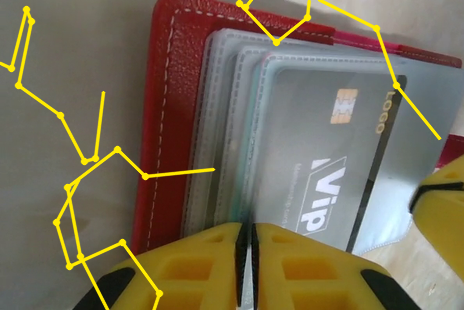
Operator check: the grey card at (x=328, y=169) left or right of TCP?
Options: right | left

right

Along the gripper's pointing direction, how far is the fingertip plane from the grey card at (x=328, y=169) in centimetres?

1.5 cm

